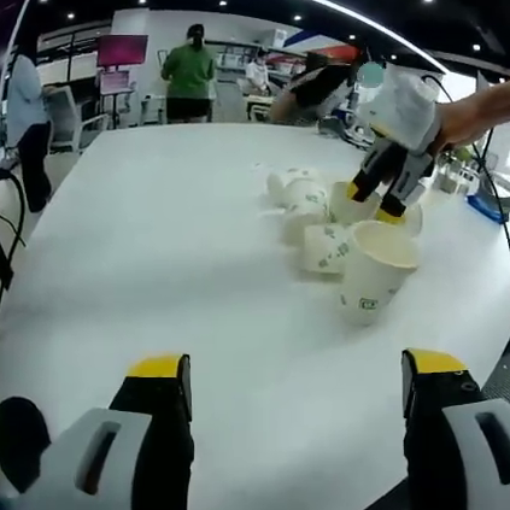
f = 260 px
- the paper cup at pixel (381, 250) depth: 25.1 centimetres.
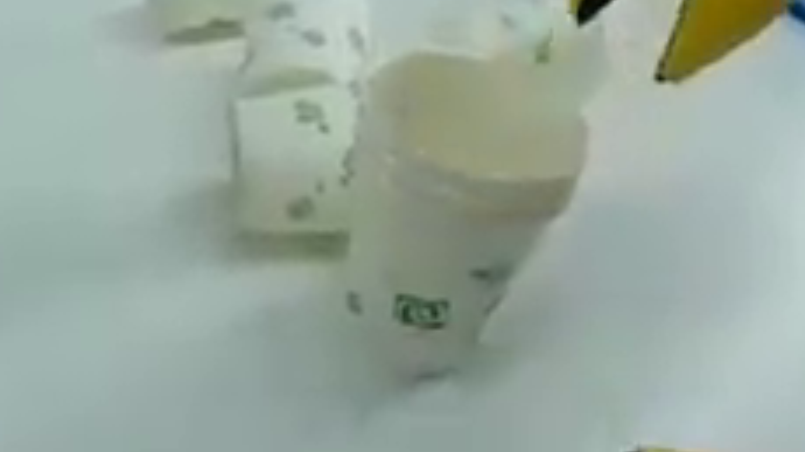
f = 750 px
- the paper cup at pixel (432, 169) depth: 20.7 centimetres.
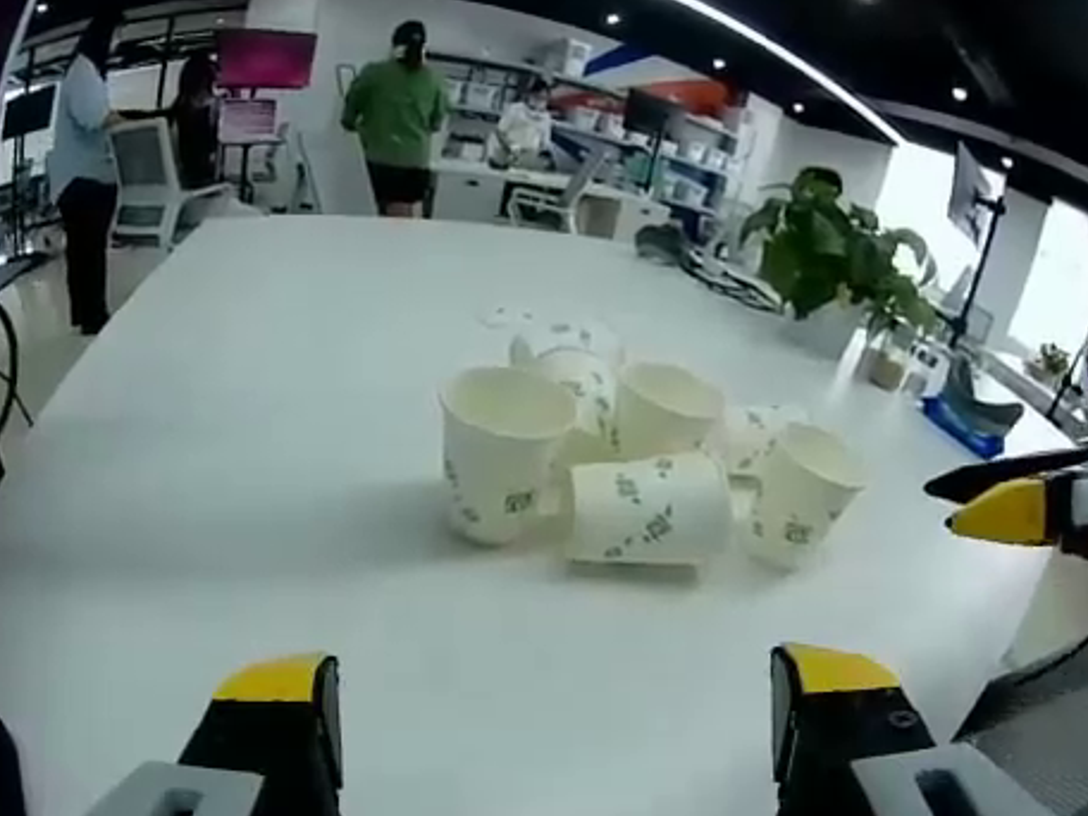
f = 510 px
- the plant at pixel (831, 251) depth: 69.8 centimetres.
